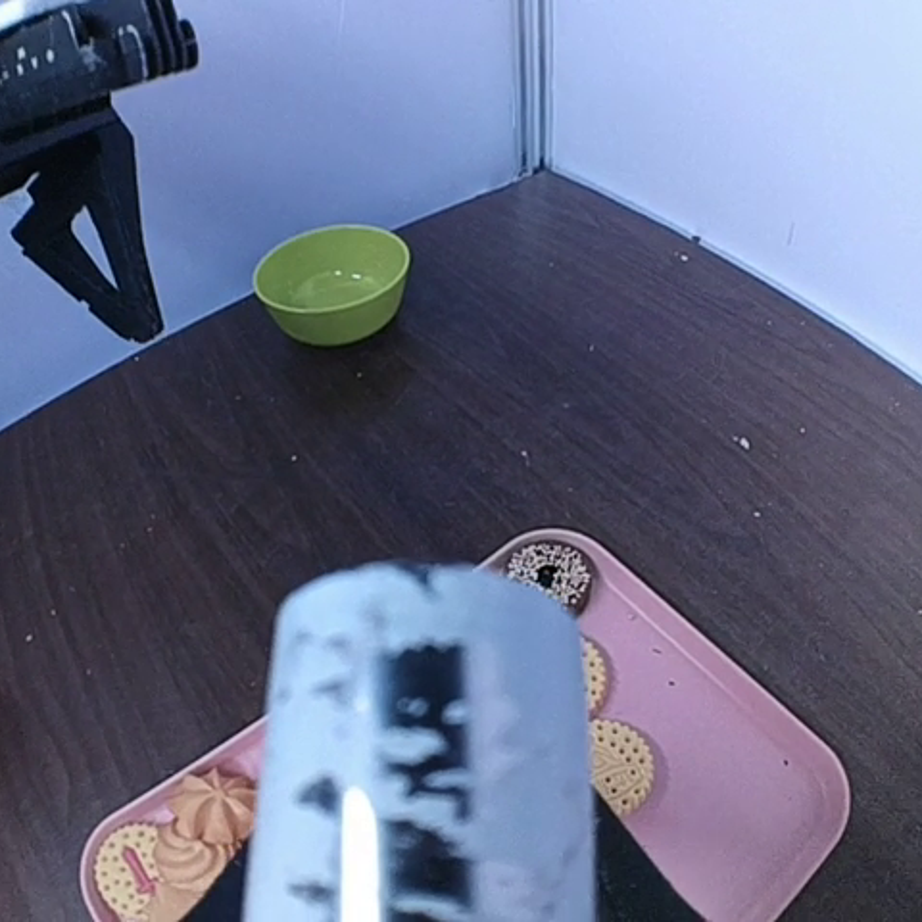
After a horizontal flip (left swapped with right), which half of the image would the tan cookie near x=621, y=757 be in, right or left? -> Left.
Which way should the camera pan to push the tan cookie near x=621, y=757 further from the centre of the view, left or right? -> Left.
